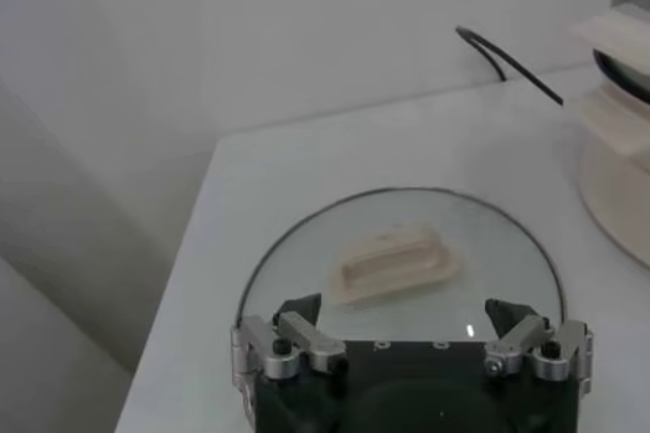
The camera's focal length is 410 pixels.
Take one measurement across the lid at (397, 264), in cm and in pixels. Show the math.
Real size ≈ 27.2 cm
Endpoints: (261, 264), (552, 264)
Size in the image = 552 − 261 = 291 px
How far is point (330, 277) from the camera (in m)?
0.33
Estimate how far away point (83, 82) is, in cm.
53.8
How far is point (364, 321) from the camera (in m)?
0.34
